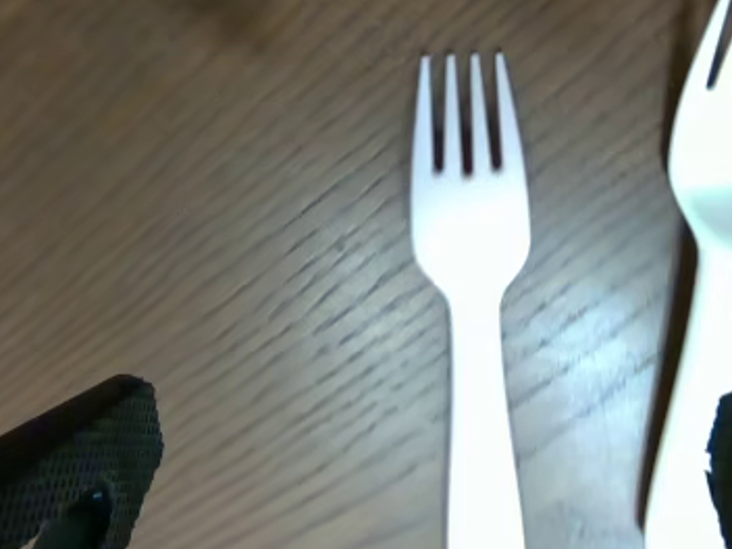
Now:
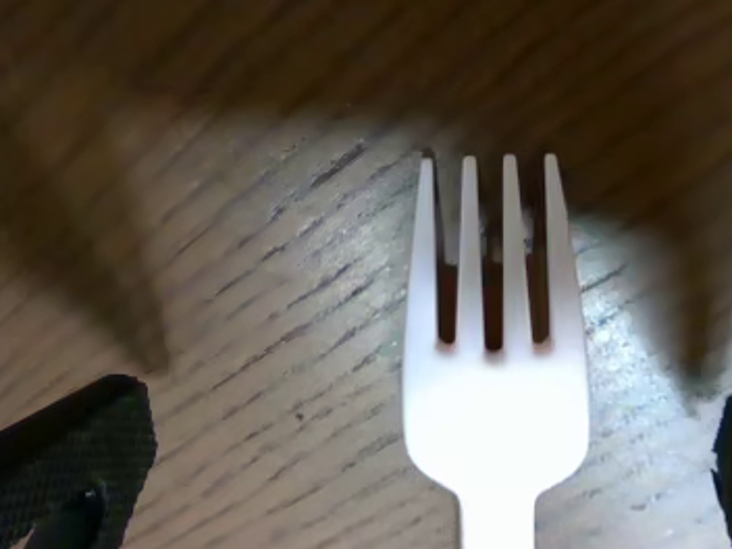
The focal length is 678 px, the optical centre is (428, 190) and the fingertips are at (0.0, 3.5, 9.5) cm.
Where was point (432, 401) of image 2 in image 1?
[431, 218]
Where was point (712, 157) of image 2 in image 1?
[594, 53]
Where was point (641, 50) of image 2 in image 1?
out of view
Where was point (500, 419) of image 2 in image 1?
[472, 222]
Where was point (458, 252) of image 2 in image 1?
[445, 119]
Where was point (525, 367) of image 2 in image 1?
[487, 180]
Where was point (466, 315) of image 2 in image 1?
[450, 152]
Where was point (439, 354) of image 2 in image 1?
[434, 177]
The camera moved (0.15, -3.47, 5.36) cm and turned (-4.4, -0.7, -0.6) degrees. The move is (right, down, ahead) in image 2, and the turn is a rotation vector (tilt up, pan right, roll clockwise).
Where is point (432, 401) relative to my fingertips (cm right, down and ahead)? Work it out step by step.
In image 1: (431, 218)
Lens distortion: small
Corrected for the turn = (431, 218) rotated by (4.4, 0.7, 0.6) degrees = (439, 166)
Disparity in y = 166 - 401 = -235 px
Pixels from centre = 166 - 190 = -24 px
Depth = (focal length × move down - pixels from centre × move ahead) / disparity = (678 × (-3.47) - (-24) × 5.36) / (-235) = (-2352.66 - (-128.64)) / (-235) = -2224.02 / (-235) = 9.5 cm
Right of the camera = (x - centre x) × depth / focal length = (432 - 428) × 9.5 / 678 = 0.1 cm
Down from the camera = (y - centre y) × depth / focal length = (401 - 190) × 9.5 / 678 = 3.0 cm
From the fingertips = (right, down, depth) - fingertips = (0.1, 3.0, 9.5) - (0.0, 3.5, 9.5) = (0.1, -0.5, 0.0) cm
If I closed now, would that point be between the fingertips? yes
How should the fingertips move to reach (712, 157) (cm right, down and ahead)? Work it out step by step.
In image 1: (594, 53)
Lens distortion: small
Corrected for the turn = (594, 53) rotated by (4.4, 0.7, 0.6) degrees = (608, -1)
Disparity in y = -1 - 157 = -158 px
Pixels from centre = -1 - 190 = -191 px
Depth = (focal length × move down - pixels from centre × move ahead) / disparity = (678 × (-3.47) - (-191) × 5.36) / (-158) = (-2352.66 - (-1023.76)) / (-158) = -1328.9 / (-158) = 8.4 cm
Right of the camera = (x - centre x) × depth / focal length = (712 - 428) × 8.4 / 678 = 3.5 cm
Down from the camera = (y - centre y) × depth / focal length = (157 - 190) × 8.4 / 678 = -0.4 cm
From the fingertips = (right, down, depth) - fingertips = (3.5, -0.4, 8.4) - (0.0, 3.5, 9.5) = (3.5, -3.9, -1.1) cm
If I closed now, would that point be between the fingertips? no
